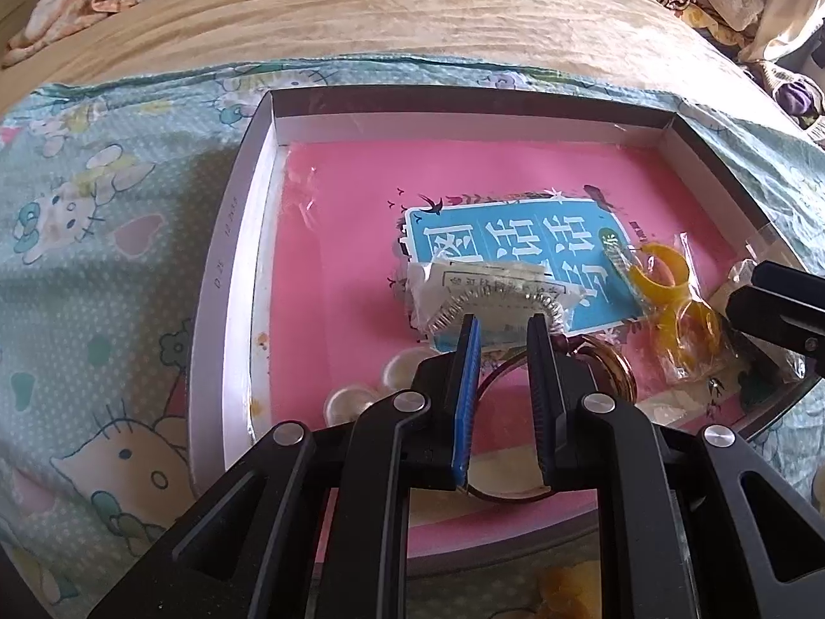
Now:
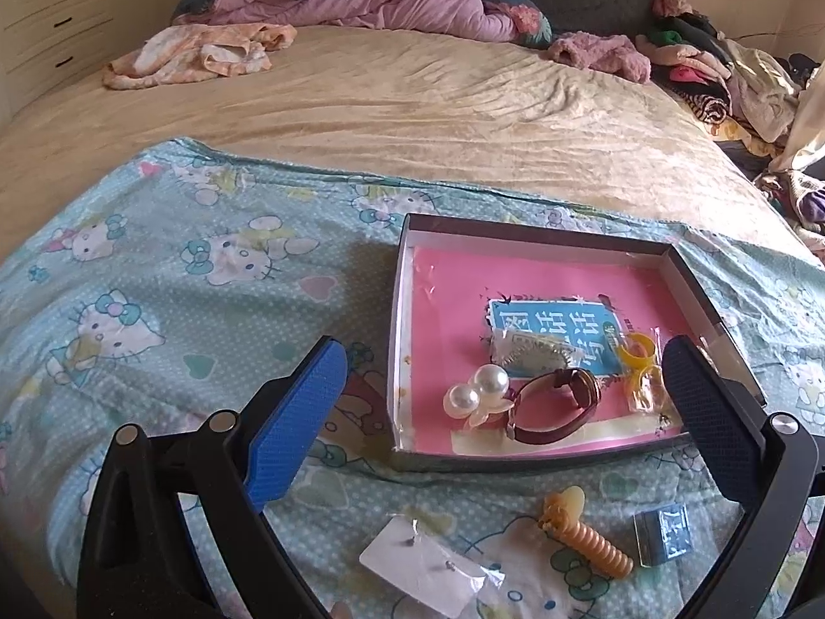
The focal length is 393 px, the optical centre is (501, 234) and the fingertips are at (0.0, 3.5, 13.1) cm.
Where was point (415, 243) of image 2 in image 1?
[290, 138]
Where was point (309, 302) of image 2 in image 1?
[122, 261]
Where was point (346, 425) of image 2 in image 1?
[179, 474]
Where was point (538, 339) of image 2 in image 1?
[492, 276]
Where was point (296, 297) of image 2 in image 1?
[106, 257]
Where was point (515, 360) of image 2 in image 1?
[452, 320]
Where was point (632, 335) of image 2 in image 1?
[647, 247]
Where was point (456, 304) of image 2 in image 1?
[351, 225]
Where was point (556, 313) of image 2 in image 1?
[520, 221]
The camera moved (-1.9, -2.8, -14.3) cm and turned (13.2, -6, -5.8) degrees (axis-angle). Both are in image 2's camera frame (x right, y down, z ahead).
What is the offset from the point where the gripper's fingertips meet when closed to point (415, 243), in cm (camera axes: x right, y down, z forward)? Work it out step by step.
Same point in image 1: (290, 138)
Lens distortion: too large to triangulate
Depth: about 37.2 cm
Right of the camera: about -8.3 cm
Down from the camera: about 0.9 cm
From the fingertips = (right, down, depth) - fingertips = (-8.3, 0.9, 37.2) - (0.0, 3.5, 13.1) = (-8.3, -2.6, 24.1) cm
Between the fingers? no
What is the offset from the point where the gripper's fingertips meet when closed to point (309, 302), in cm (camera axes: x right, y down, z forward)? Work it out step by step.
Same point in image 1: (122, 261)
Lens distortion: too large to triangulate
Depth: about 28.2 cm
Right of the camera: about -15.2 cm
Down from the camera: about 5.4 cm
From the fingertips = (right, down, depth) - fingertips = (-15.2, 5.4, 28.2) - (0.0, 3.5, 13.1) = (-15.2, 1.9, 15.1) cm
Between the fingers? no
